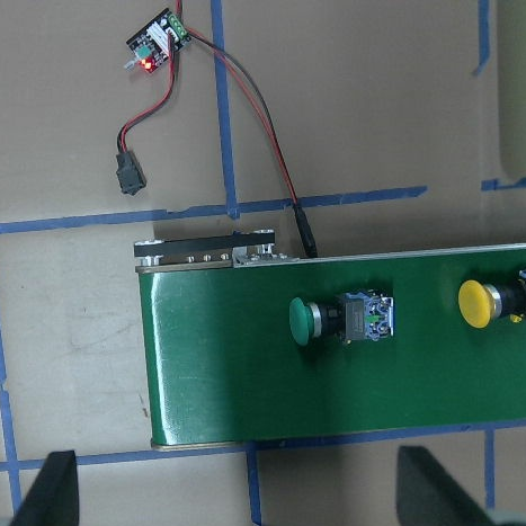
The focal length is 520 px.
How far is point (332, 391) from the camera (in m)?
0.441
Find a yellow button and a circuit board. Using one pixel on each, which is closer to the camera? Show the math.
Yellow button: at (475, 301), depth ≈ 41.6 cm
Circuit board: at (148, 44), depth ≈ 47.4 cm
Compare the depths: 41.6 < 47.4
Closer to the camera: yellow button
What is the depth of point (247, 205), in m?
0.497
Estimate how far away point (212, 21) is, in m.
0.477
